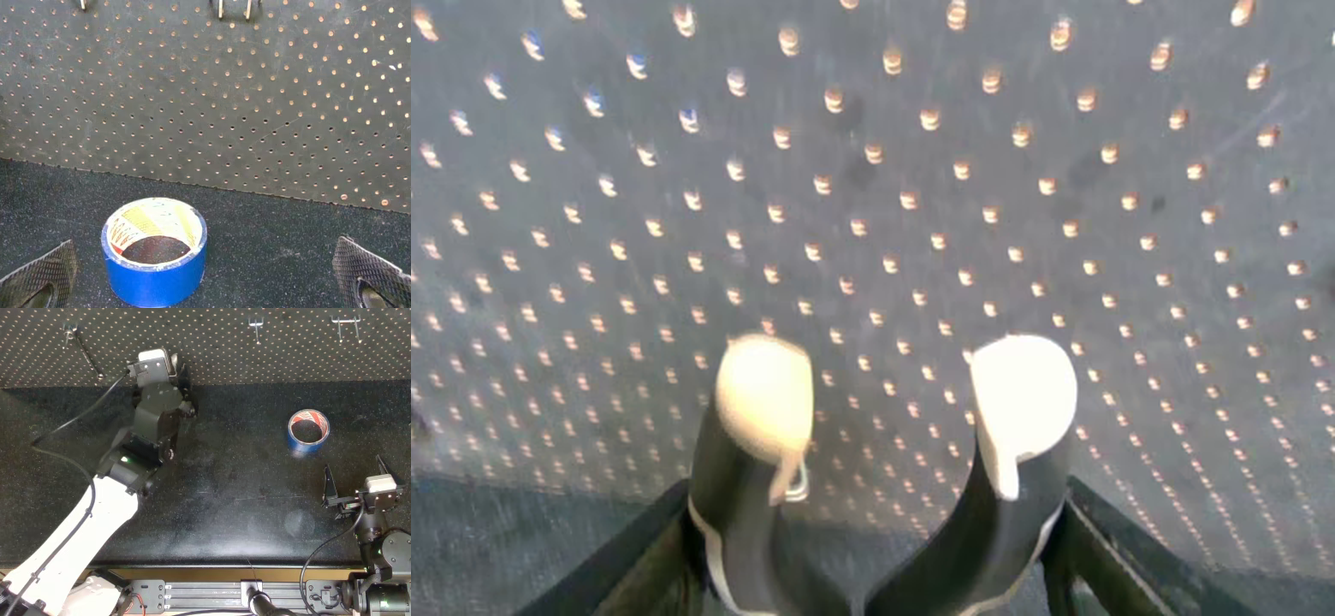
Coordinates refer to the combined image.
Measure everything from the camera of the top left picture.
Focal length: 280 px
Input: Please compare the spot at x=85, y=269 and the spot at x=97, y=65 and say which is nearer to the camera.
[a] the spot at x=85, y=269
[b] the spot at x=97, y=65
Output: a
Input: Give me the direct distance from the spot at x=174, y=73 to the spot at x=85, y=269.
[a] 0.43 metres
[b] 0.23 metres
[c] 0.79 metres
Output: b
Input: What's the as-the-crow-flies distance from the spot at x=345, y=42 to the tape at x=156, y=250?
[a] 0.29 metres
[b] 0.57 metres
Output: a
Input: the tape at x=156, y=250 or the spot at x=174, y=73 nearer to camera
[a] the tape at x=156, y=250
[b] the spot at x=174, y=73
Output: a
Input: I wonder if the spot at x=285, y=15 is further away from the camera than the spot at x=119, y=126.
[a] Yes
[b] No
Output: b
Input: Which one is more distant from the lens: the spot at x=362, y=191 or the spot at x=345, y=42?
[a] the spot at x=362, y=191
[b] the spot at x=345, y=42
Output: a
